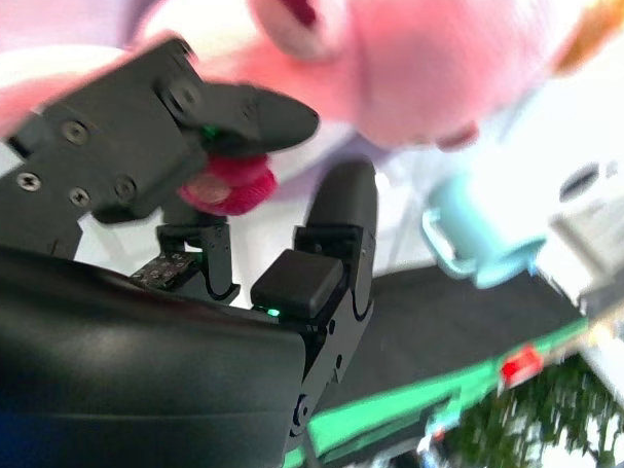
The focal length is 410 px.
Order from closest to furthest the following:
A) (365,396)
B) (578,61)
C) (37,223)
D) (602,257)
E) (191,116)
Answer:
(37,223) → (191,116) → (578,61) → (365,396) → (602,257)

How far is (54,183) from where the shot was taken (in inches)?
2.75

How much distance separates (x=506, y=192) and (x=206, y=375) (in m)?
0.381

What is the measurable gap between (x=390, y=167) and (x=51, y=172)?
0.314m

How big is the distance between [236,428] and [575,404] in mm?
3965

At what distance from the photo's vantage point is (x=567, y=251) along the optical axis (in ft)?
5.983

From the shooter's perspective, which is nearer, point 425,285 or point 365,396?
point 365,396

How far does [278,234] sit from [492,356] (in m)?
0.660

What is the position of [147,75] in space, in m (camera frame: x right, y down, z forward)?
(-0.035, -0.033, 0.086)

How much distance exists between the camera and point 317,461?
658 mm

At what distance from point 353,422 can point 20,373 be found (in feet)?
2.767

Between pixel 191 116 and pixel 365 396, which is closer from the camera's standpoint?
pixel 191 116

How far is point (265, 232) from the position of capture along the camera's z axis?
0.358 meters

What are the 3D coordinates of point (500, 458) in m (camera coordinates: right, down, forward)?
(1.558, 1.858, 3.285)

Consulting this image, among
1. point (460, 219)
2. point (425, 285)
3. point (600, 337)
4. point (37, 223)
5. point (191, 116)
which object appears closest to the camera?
point (37, 223)

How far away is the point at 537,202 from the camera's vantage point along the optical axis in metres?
0.529

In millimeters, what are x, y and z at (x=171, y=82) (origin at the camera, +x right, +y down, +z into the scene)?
(-31, -33, 90)

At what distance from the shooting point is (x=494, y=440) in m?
3.348

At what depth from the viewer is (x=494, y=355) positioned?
2.713ft

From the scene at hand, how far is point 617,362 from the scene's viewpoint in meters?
2.004

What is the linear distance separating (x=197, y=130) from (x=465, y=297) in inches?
34.70

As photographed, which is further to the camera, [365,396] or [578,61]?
[365,396]

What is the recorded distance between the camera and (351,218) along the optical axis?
139mm
